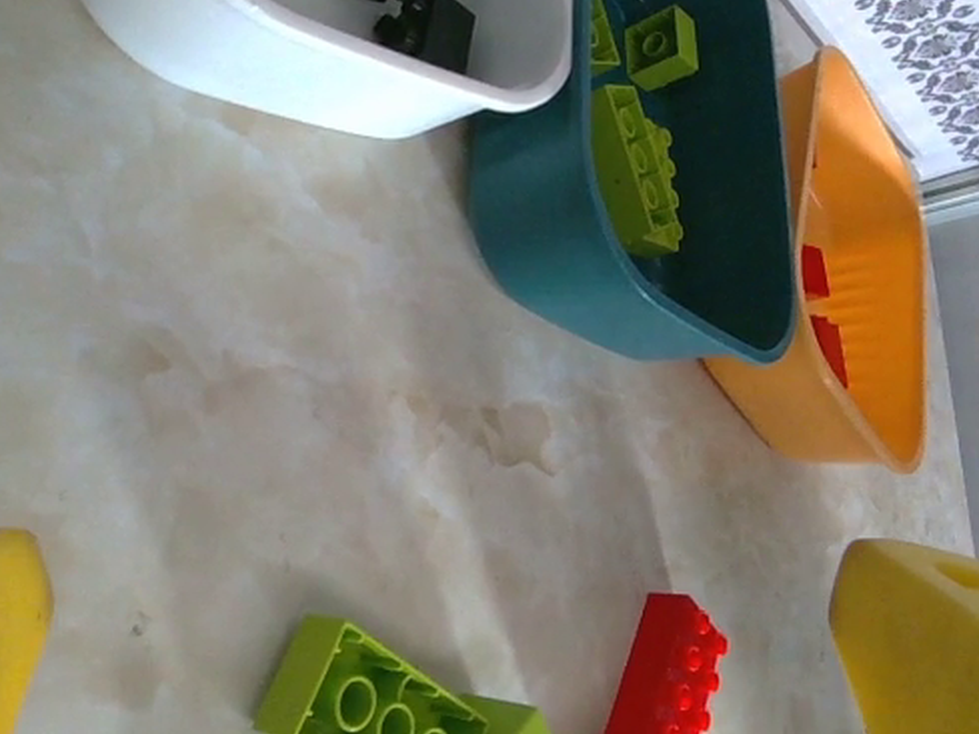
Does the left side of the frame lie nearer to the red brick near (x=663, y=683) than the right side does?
no
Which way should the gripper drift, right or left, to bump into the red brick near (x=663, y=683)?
right
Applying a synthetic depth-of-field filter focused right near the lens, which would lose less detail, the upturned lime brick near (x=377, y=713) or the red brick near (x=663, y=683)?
the upturned lime brick
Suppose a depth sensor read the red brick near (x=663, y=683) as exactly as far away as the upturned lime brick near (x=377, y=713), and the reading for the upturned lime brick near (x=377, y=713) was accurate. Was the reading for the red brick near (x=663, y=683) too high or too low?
too low
